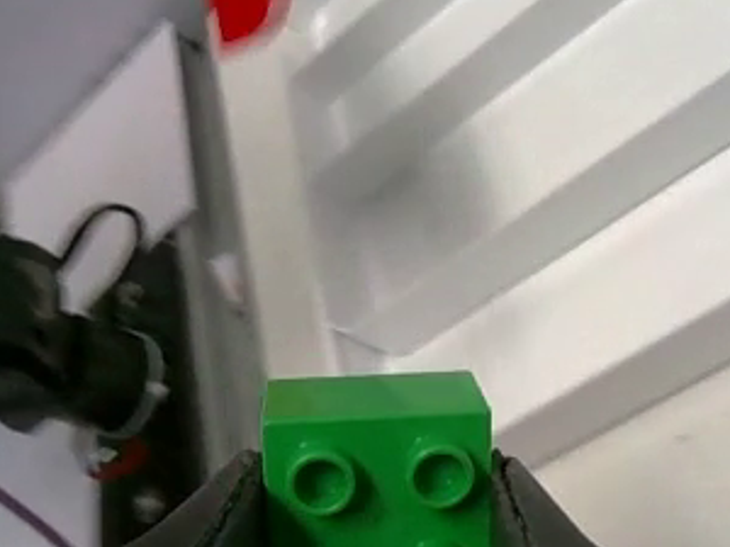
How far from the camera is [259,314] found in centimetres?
55.7

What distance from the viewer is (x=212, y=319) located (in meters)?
0.60

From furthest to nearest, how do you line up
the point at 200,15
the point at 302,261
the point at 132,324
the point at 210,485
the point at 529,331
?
the point at 200,15 > the point at 132,324 > the point at 302,261 > the point at 529,331 > the point at 210,485

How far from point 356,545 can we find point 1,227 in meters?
0.79

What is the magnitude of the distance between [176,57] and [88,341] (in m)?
0.28

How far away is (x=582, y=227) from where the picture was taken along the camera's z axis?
402 millimetres

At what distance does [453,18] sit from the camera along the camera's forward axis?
523 millimetres

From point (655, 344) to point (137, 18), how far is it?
0.55 metres

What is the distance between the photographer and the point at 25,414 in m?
0.51

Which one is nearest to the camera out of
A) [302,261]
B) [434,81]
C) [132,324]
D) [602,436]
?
[602,436]

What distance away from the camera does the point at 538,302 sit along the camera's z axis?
0.41 meters

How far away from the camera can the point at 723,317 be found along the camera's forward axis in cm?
31.7

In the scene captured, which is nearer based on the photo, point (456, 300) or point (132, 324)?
point (456, 300)

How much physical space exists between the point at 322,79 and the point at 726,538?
0.35 m

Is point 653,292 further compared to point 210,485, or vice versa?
point 653,292

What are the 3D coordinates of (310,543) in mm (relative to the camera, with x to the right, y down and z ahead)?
(-7, 37, 129)

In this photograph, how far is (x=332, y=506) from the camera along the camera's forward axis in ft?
0.41

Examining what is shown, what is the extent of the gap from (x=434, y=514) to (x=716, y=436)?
0.24 metres

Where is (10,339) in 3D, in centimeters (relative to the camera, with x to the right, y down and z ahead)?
(-17.3, 3.3, 47.8)

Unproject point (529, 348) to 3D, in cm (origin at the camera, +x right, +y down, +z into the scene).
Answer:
(7.1, 3.3, 40.9)

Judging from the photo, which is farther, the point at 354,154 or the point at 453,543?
the point at 354,154

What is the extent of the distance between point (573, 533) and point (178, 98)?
0.63 meters

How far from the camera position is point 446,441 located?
0.420ft
